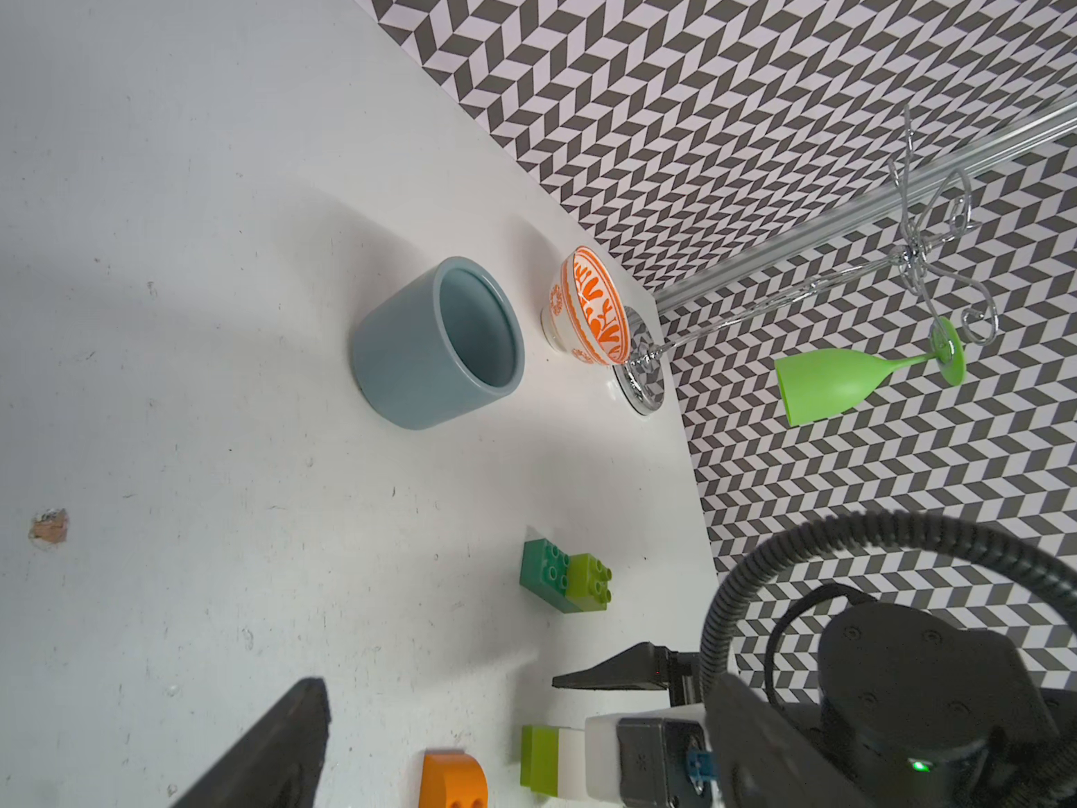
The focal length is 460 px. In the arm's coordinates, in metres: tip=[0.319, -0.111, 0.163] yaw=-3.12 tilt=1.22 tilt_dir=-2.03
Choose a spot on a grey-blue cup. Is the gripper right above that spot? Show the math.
Grey-blue cup: pixel (438, 344)
Going straight down, the gripper lands at: (194, 695)
Error right in the image ≈ 0.044 m
Error up in the image ≈ 0.146 m
Image right, in the arm's axes = (cos(yaw), sin(yaw)) = (cos(-3.12), sin(-3.12)) = (-1.000, -0.022)
Image up, in the arm's axes = (-sin(yaw), cos(yaw)) = (0.022, -1.000)
Move = error right × image right + error up × image up = 0.044 × (-1.000, -0.022) + 0.146 × (0.022, -1.000) = (-0.041, -0.147) m
Goal = tip + move = (0.319, -0.111) + (-0.041, -0.147) = (0.278, -0.258) m
Length of the move = √((-0.041)² + (-0.147)²) = 0.153 m
Lined up (within 0.02 m)? 0.153 ≥ 0.02, so no
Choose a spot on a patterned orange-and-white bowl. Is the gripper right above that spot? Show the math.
Patterned orange-and-white bowl: pixel (582, 329)
Going straight down, the gripper lands at: (194, 695)
Error right in the image ≈ 0.230 m
Error up in the image ≈ 0.282 m
Image right, in the arm's axes = (cos(yaw), sin(yaw)) = (cos(-3.12), sin(-3.12)) = (-1.000, -0.022)
Image up, in the arm's axes = (-sin(yaw), cos(yaw)) = (0.022, -1.000)
Move = error right × image right + error up × image up = 0.230 × (-1.000, -0.022) + 0.282 × (0.022, -1.000) = (-0.224, -0.287) m
Goal = tip + move = (0.319, -0.111) + (-0.224, -0.287) = (0.095, -0.398) m
Length of the move = √((-0.224)² + (-0.287)²) = 0.364 m
Lined up (within 0.02 m)? 0.364 ≥ 0.02, so no
